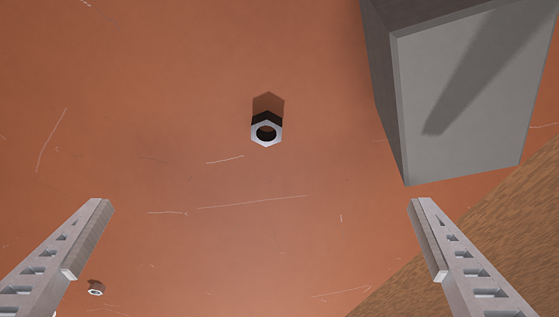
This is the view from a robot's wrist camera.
lens-to-nut at pixel (x=265, y=135) distance	16.8cm
range to pixel (x=523, y=215)	170.8cm
the block at pixel (x=456, y=80) camera distance	8.4cm
pixel (x=473, y=84) z distance from camera	8.5cm
